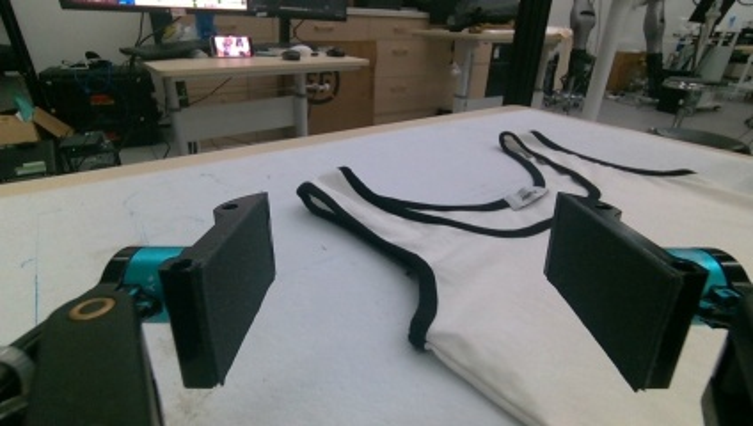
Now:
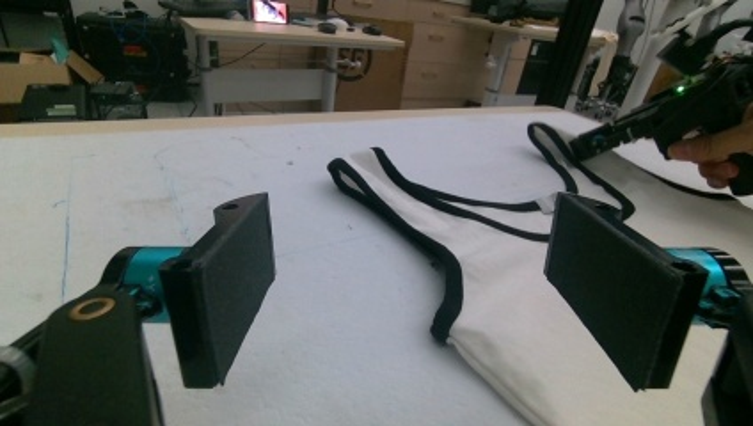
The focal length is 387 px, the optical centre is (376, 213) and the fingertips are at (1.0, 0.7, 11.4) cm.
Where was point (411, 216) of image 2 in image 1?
[382, 229]
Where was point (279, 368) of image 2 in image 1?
[261, 396]
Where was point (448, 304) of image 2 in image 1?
[423, 310]
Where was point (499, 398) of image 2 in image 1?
[480, 395]
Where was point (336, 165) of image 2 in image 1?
[305, 189]
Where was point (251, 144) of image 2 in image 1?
[221, 179]
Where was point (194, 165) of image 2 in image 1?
[165, 207]
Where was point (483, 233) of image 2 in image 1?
[455, 237]
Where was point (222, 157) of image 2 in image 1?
[193, 195]
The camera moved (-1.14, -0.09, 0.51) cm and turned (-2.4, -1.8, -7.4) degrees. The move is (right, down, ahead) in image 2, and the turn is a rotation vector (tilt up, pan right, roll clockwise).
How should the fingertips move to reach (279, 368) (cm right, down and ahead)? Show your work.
Same point in image 1: (261, 396)
Lens distortion: small
With the camera's turn undone = (261, 396) rotated by (2.4, 1.8, 7.4) degrees = (255, 360)
Parallax in x = 255 - 279 = -24 px
Pixels from centre = 255 - 376 = -121 px
Depth = (focal length * move right - pixels from centre * move ahead) / parallax = (387 * (-1.14) - (-121) * 0.51) / (-24) = (-441.18 - (-61.71)) / (-24) = -379.47 / (-24) = 15.8 cm
Right of the camera = (x - centre x) * depth / focal length = (279 - 376) * 15.8 / 387 = -4.0 cm
Down from the camera = (y - centre y) * depth / focal length = (368 - 213) * 15.8 / 387 = 6.3 cm
Offset = (right, down, depth) - fingertips = (-4.0, 6.3, 15.8) - (1.0, 0.7, 11.4) = (-5.0, 5.6, 4.4) cm
Between the fingers? no
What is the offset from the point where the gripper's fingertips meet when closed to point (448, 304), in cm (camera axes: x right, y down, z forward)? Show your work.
Same point in image 1: (423, 310)
Lens distortion: small
With the camera's turn undone = (423, 310) rotated by (2.4, 1.8, 7.4) degrees = (423, 299)
Parallax in x = 423 - 448 = -25 px
Pixels from centre = 423 - 376 = 47 px
Depth = (focal length * move right - pixels from centre * move ahead) / parallax = (387 * (-1.14) - 47 * 0.51) / (-25) = (-441.18 - 23.97) / (-25) = -465.15 / (-25) = 18.6 cm
Right of the camera = (x - centre x) * depth / focal length = (448 - 376) * 18.6 / 387 = 3.5 cm
Down from the camera = (y - centre y) * depth / focal length = (304 - 213) * 18.6 / 387 = 4.4 cm
Offset = (right, down, depth) - fingertips = (3.5, 4.4, 18.6) - (1.0, 0.7, 11.4) = (2.5, 3.7, 7.2) cm
Between the fingers? no
